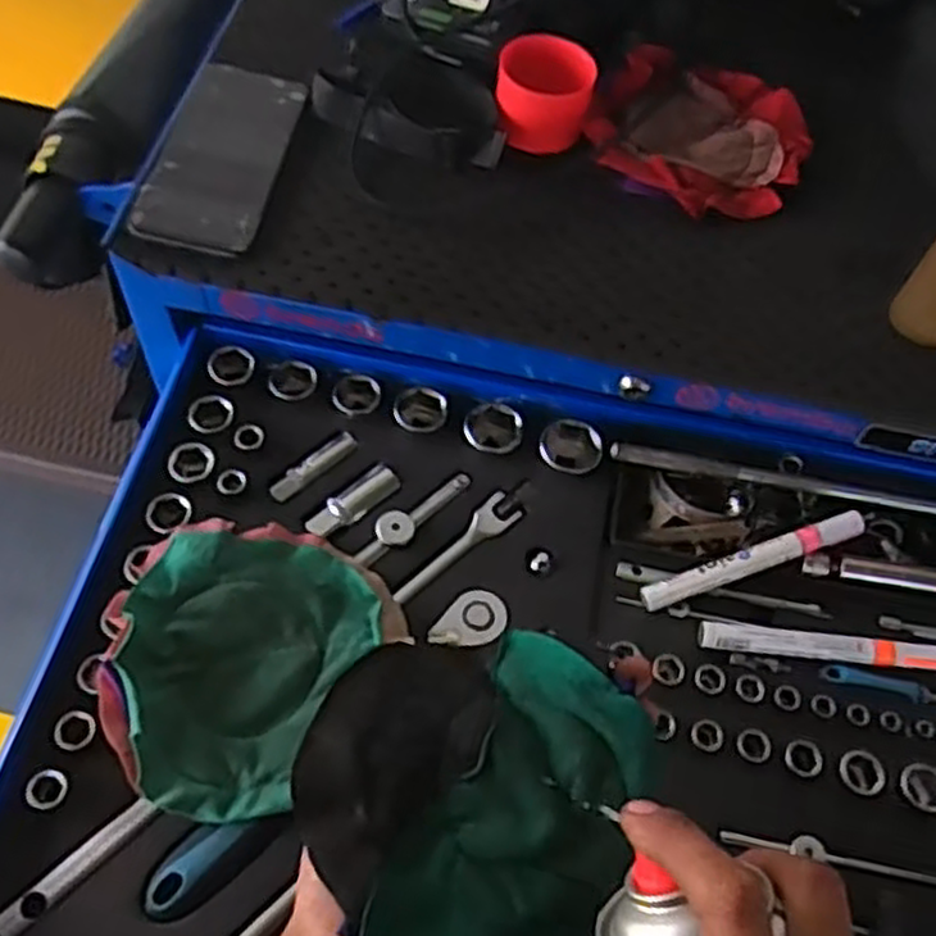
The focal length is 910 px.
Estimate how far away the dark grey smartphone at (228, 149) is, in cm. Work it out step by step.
Opposite edges: (249, 71), (182, 249)
True size across the line of sight ≈ 12.5 cm
Apparent size = √((249 − 182)² + (249 − 71)²) = 190 px
Distance = focal length × true size ÷ apparent size = 910 × 12.5 ÷ 190 = 59.9 cm
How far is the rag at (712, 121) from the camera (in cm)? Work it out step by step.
Opposite edges: (593, 96), (799, 177)
True size across the line of sight ≈ 15.5 cm
Apparent size = √((799 − 593)² + (177 − 96)²) = 221 px
Distance = focal length × true size ÷ apparent size = 910 × 15.5 ÷ 221 = 63.8 cm
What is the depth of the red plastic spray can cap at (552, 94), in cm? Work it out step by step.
Opposite edges: (545, 33), (545, 155)
True size across the line of sight ≈ 8.2 cm
Apparent size = 155 − 33 = 122 px
Distance = focal length × true size ÷ apparent size = 910 × 8.2 ÷ 122 = 61.2 cm
